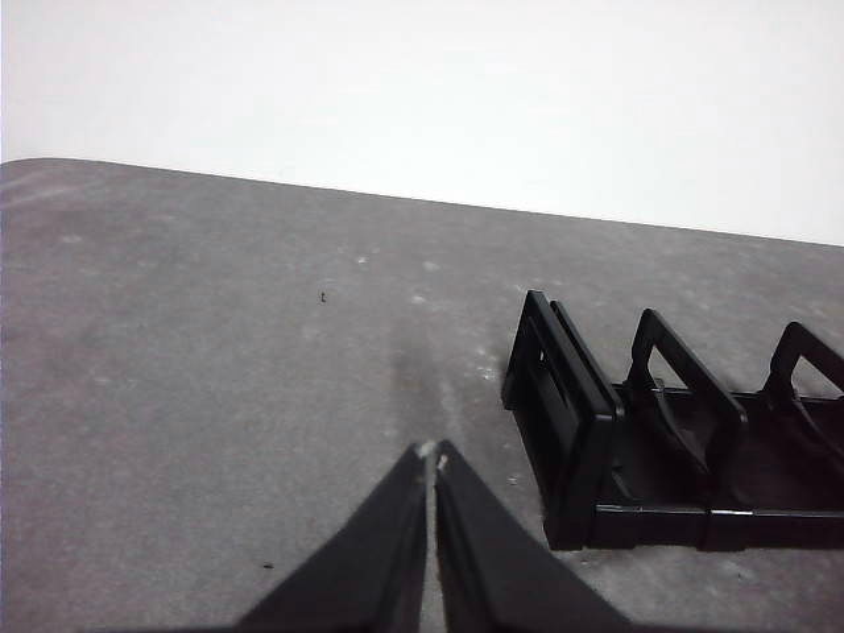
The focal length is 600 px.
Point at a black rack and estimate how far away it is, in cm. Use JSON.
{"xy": [640, 460], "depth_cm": 34.0}
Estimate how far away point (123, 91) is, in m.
0.64
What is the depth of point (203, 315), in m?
0.42
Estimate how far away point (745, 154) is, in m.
0.71
